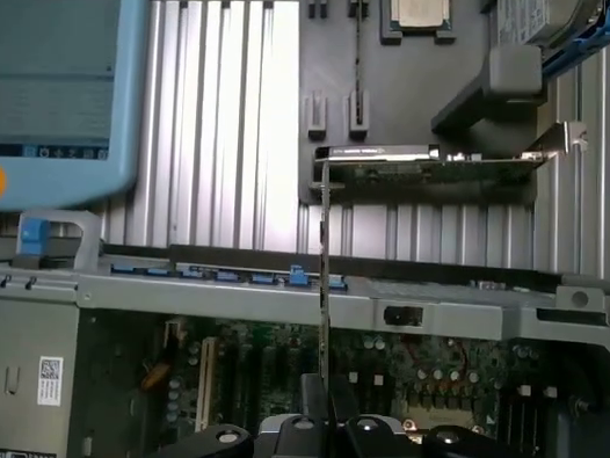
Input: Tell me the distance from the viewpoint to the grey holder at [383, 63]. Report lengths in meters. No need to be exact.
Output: 0.40 m.
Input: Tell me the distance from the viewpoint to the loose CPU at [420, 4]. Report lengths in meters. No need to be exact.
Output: 0.39 m.
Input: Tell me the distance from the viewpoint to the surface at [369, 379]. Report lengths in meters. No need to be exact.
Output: 0.38 m.
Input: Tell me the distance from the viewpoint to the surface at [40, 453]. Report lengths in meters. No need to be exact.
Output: 0.24 m.
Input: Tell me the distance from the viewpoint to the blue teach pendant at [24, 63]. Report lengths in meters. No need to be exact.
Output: 0.39 m.
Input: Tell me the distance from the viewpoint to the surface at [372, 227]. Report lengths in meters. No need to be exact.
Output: 0.41 m.
